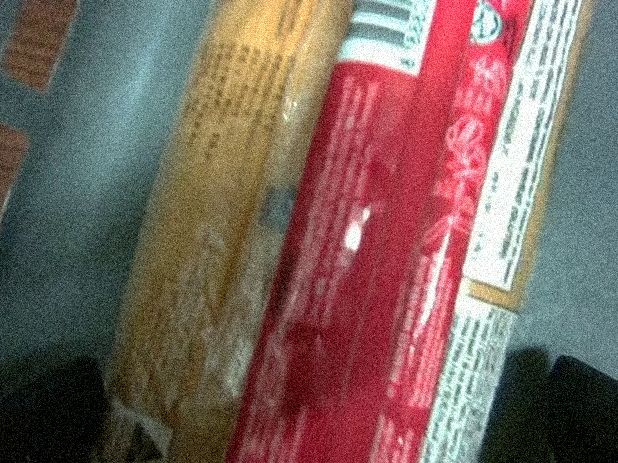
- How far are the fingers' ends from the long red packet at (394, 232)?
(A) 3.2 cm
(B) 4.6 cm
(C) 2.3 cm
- (B)
